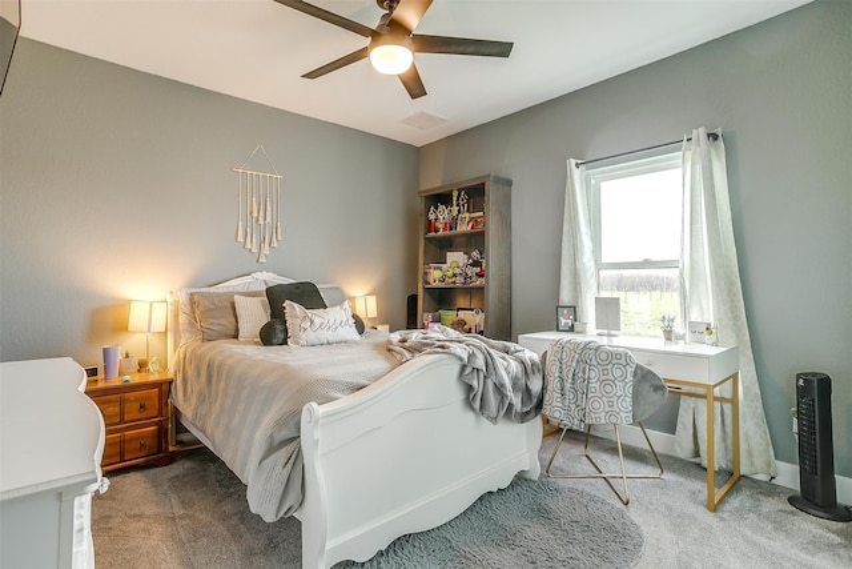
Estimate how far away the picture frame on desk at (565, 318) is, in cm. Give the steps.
Opposite edges: (566, 305), (566, 332)
True size ≈ 19.7 cm
Size in pixels = 332 - 305 = 27 px
Focal length ≈ 430 px
Depth = focal length · true size / size in pixels = 430 · 19.7 / 27 = 313.7 cm
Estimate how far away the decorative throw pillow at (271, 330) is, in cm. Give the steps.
Opposite edges: (259, 332), (287, 332)
True size ≈ 17.9 cm
Size in pixels = 287 - 259 = 28 px
Depth = focal length · true size / size in pixels = 430 · 17.9 / 28 = 274.9 cm
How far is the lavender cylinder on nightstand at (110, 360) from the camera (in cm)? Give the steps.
Opposite edges: (110, 345), (112, 379)
True size ≈ 21.5 cm
Size in pixels = √((112 - 110)² + (379 - 345)²) = 34 px
Depth = focal length · true size / size in pixels = 430 · 21.5 / 34 = 271.9 cm
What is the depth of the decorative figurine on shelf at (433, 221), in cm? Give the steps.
Opposite edges: (432, 205), (432, 233)
True size ≈ 28.0 cm
Size in pixels = 233 - 205 = 28 px
Depth = focal length · true size / size in pixels = 430 · 28.0 / 28 = 430.0 cm
